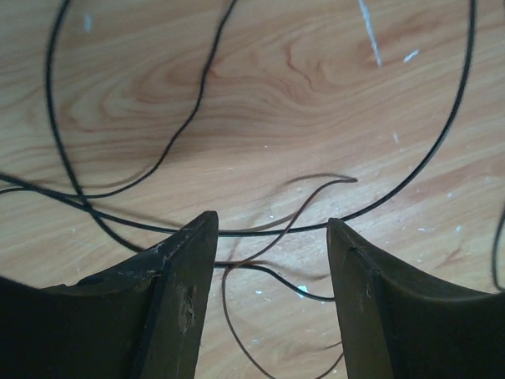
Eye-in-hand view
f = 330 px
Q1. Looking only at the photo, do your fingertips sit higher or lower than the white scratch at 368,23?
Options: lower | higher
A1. lower

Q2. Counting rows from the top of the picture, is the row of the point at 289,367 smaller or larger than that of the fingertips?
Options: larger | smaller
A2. larger

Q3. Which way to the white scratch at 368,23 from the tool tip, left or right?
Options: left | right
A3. right

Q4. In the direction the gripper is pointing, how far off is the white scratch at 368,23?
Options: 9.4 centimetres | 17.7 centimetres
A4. 9.4 centimetres

